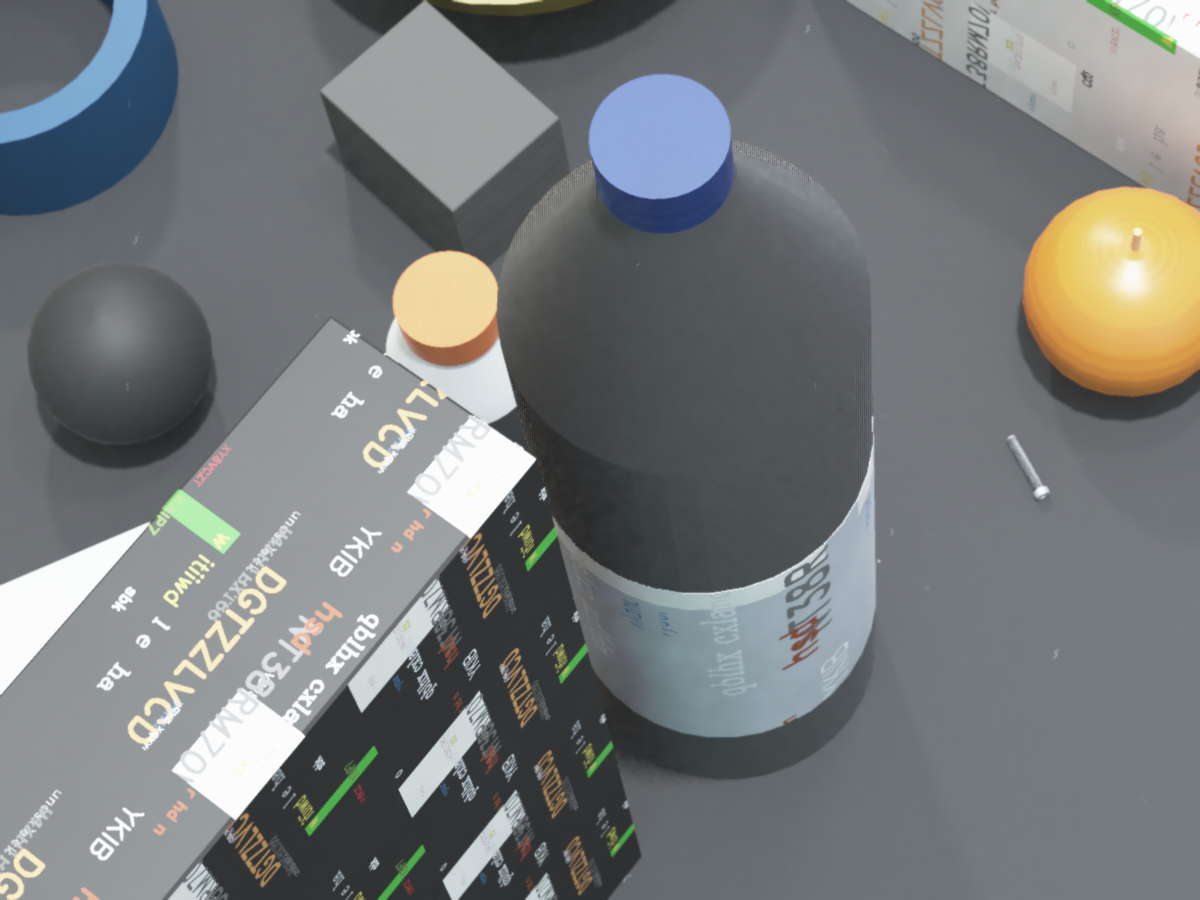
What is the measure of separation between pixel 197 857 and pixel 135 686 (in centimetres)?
3.9

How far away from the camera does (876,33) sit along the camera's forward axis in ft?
3.366

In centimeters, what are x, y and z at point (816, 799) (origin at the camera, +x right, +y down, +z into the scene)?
(6.4, 10.3, 92.4)

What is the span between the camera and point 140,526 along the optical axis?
0.938 m

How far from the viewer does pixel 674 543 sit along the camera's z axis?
2.484 ft

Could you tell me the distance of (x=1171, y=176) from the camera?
97.7 centimetres

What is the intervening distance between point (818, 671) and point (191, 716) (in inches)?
10.84

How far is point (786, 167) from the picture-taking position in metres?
0.731

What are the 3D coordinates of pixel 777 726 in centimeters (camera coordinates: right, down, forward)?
(5.0, 7.9, 89.2)

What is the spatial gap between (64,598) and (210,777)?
0.313 m

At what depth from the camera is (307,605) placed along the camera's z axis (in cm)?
64.2

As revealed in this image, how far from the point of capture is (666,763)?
0.929 meters

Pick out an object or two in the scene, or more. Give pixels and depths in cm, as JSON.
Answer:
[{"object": "bottle", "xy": [702, 431], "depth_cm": 70.9}, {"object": "block", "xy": [445, 135], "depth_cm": 97.0}]

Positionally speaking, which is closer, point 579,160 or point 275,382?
point 275,382

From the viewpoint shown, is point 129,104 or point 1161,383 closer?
point 1161,383

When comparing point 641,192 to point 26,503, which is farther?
point 26,503

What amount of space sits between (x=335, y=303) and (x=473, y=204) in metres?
0.066

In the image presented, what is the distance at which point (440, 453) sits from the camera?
25.69 inches
